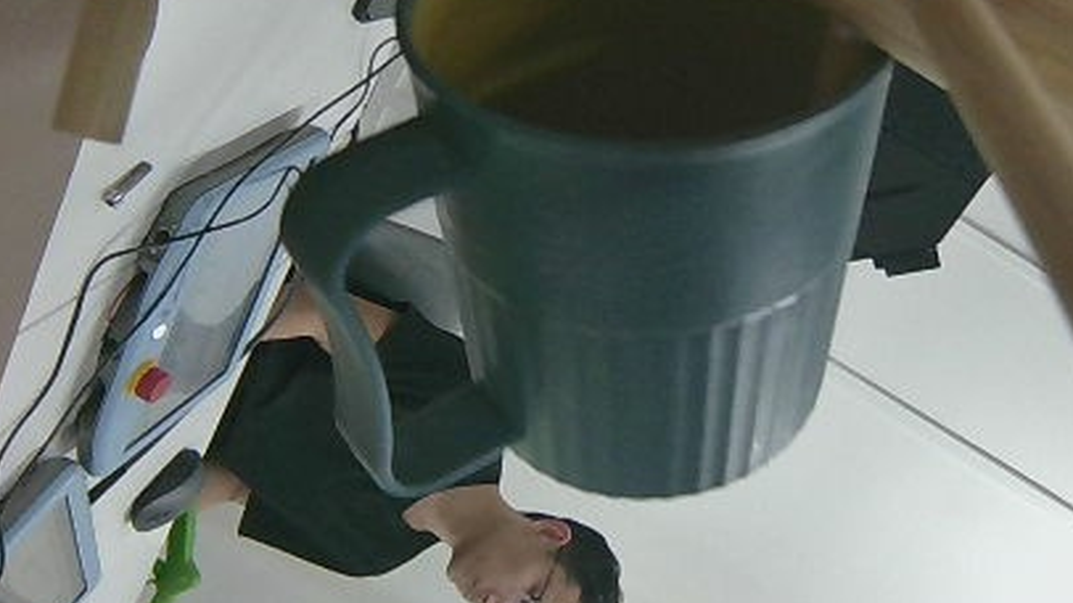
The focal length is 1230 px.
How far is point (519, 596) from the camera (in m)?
1.84
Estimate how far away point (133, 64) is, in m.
0.18
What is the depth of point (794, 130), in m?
0.17
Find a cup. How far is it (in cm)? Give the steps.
Pixel: (540, 25)
Edge pixels: (390, 129), (824, 360)
Span in pixels = sqrt((824 - 390)^2 + (360 - 129)^2) = 492 px
Actual span: about 8.0 cm
Distance = focal length * actual span / span in pixels = 1230 * 8.0 / 492 = 20.0 cm
